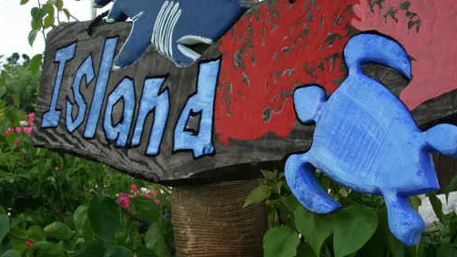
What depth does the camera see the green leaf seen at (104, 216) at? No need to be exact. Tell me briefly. 1.3 m.
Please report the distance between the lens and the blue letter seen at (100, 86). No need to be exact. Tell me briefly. Depth: 1.5 m.
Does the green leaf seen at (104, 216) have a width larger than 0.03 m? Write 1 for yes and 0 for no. 1
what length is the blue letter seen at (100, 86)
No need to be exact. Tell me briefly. Estimated 0.2 m.
